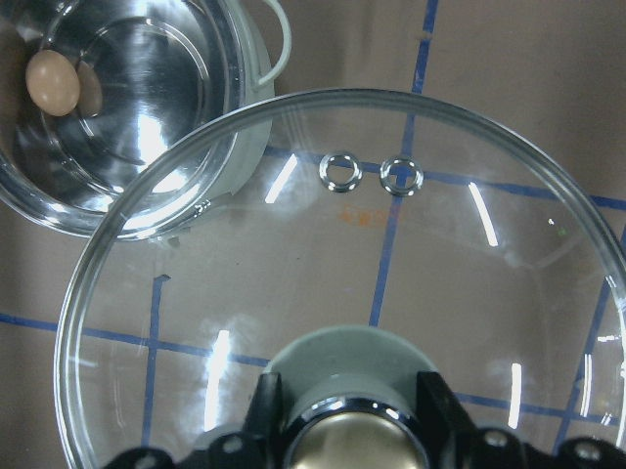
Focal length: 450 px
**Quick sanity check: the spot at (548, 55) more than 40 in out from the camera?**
no

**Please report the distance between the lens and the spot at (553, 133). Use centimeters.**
44.9

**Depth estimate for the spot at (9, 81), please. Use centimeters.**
38.3

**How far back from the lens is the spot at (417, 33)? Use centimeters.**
43.9

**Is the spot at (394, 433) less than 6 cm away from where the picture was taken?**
no

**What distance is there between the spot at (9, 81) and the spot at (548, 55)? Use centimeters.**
48.7

